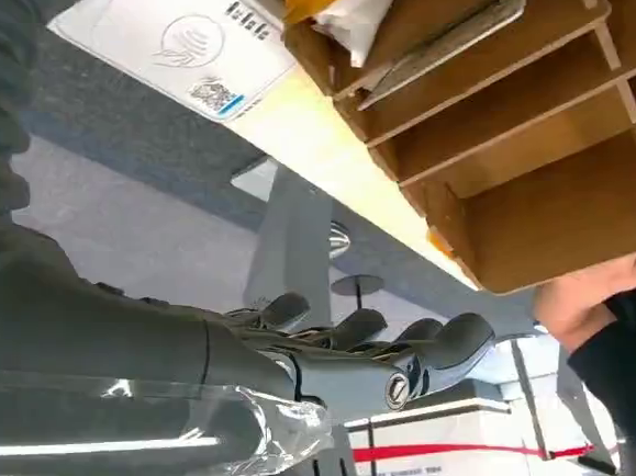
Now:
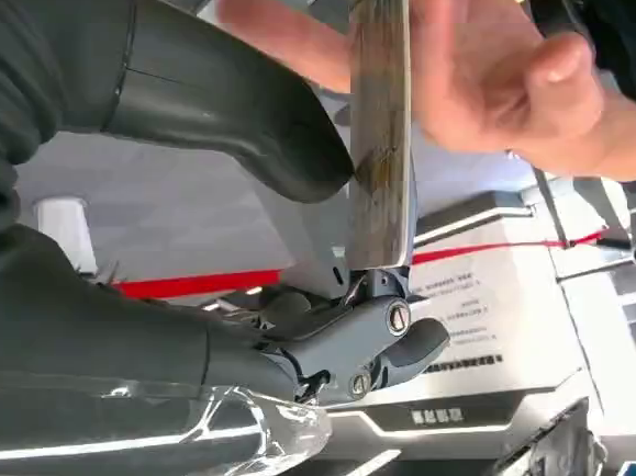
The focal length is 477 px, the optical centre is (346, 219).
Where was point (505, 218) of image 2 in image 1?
[482, 411]
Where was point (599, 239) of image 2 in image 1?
[580, 456]
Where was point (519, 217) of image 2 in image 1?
[496, 412]
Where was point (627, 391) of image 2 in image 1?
out of view
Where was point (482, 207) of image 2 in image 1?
[461, 396]
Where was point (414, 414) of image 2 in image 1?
out of view
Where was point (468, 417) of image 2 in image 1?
out of view
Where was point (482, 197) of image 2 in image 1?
[461, 385]
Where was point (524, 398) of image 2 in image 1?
out of view
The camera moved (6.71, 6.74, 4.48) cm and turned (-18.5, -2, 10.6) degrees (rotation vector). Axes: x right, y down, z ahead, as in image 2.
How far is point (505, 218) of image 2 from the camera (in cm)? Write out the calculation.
In image 1: (482, 411)
Lens distortion: small
Without the rotation = (482, 411) rotated by (18.5, 2, -10.6) degrees = (509, 222)
Disparity in x = 509 - 505 = 4 px, too small to triangulate
Depth ≈ 526.1 cm
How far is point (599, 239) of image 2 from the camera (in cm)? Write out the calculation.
In image 1: (580, 456)
Lens distortion: small
Without the rotation = (580, 456) rotated by (18.5, 2, -10.6) degrees = (604, 245)
Disparity in y = 245 - 239 = 6 px, too small to triangulate
Depth ≈ 318.1 cm
